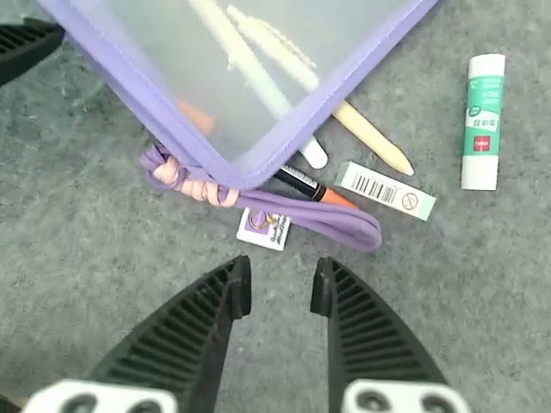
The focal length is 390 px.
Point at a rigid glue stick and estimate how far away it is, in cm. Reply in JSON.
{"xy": [486, 68], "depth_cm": 23.5}
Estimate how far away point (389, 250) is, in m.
0.250
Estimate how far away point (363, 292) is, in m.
0.111
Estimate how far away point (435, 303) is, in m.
0.258
